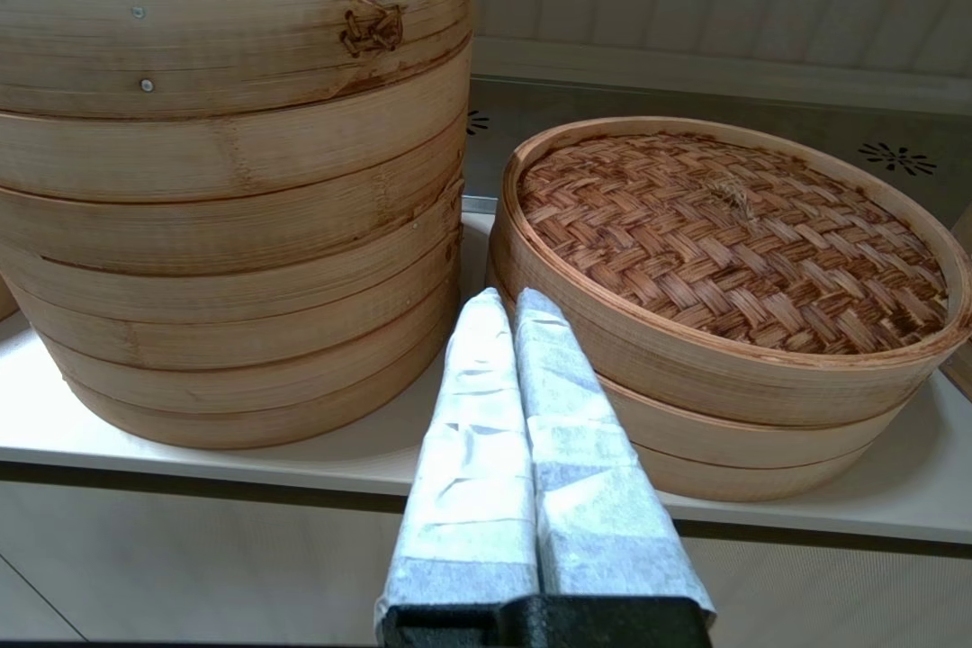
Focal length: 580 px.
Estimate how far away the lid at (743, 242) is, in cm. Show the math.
Actual size ≈ 24.0 cm
Opposite edges: (519, 190), (945, 290)
Apparent size = √((945 − 519)² + (290 − 190)²) = 438 px
Distance = focal length × actual size / apparent size = 580 × 24.0 / 438 = 31.8 cm
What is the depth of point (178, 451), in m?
0.325
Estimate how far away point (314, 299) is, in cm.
27.3
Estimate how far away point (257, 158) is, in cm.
21.9
